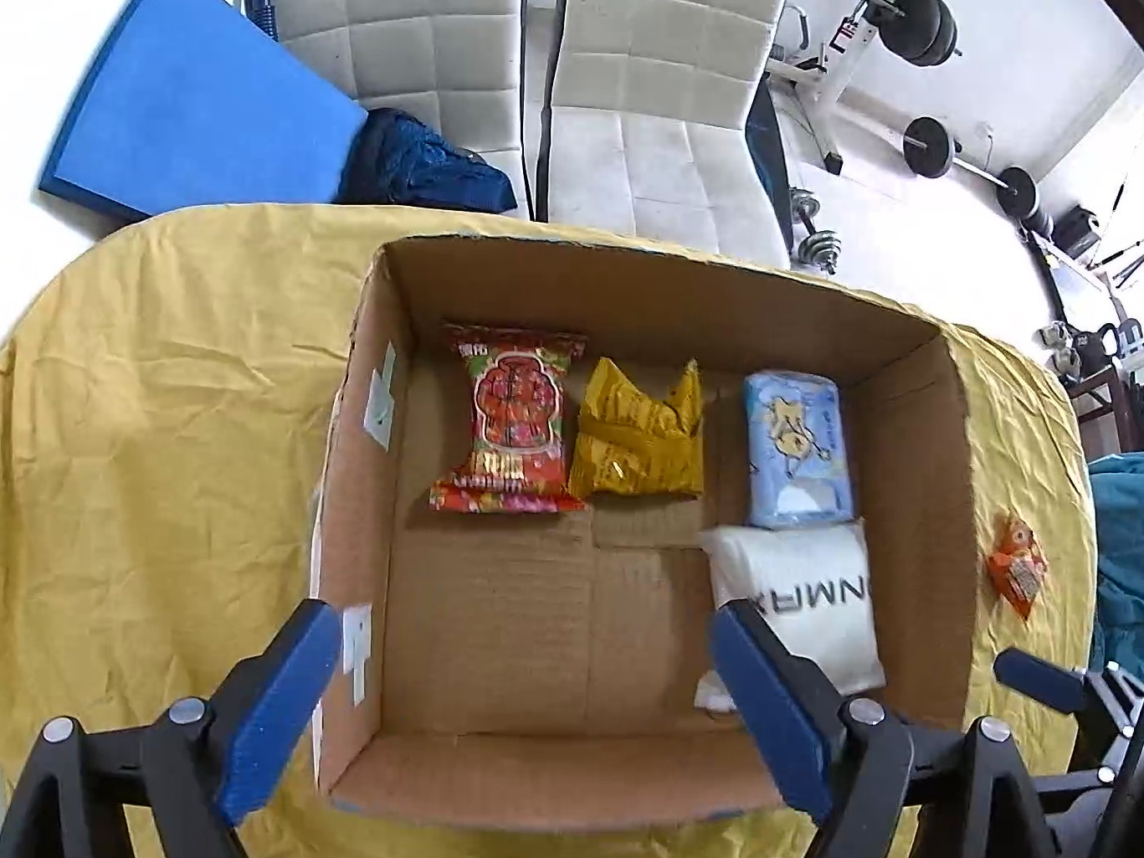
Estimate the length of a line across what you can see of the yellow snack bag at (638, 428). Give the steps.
Real size ~ 6.8 cm
Edges: (578, 428), (700, 428)
Size in the image = 700 - 578 = 122 px
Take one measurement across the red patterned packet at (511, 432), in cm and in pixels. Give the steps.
Real size ~ 10.2 cm
Edges: (505, 512), (520, 330)
Size in the image = sqrt((520 - 505)**2 + (512 - 330)**2) = 183 px
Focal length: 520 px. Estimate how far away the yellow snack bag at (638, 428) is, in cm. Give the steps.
Distance from the camera = focal length * real size / size in the image = 520 * 6.8 / 122 = 29.0 cm
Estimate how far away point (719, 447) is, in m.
0.309
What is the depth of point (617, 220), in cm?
71.8
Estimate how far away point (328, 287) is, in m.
0.327
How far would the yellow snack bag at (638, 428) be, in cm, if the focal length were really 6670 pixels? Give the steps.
Distance from the camera = focal length * real size / size in the image = 6670 * 6.8 / 122 = 371.8 cm
